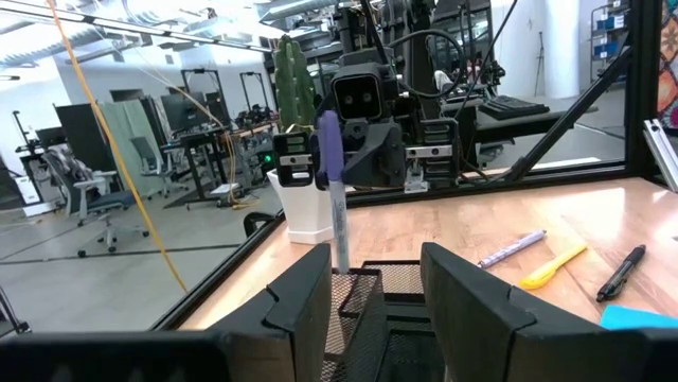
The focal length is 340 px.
Input: Could the fingertips reach the yellow pen located at (x=540, y=276) only by traveling more than 100 centimeters in a straight line?
A) Yes B) No
Output: B
Input: To avoid the black pen located at (x=612, y=287), does the gripper need to move down or up in the image?
A) up B) down
Output: A
Input: What lateral direction should the gripper take to approach the black pen located at (x=612, y=287)?
A) left B) right
Output: B
